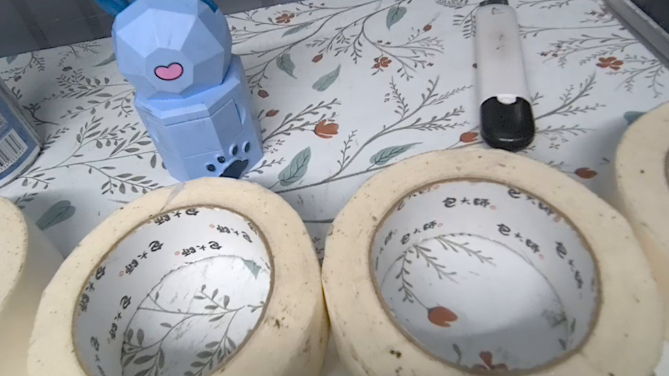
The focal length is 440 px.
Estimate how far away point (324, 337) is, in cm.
17.6
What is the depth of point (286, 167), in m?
0.265
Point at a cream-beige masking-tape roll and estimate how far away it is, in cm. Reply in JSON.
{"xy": [495, 307], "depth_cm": 19.2}
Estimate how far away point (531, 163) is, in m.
0.194
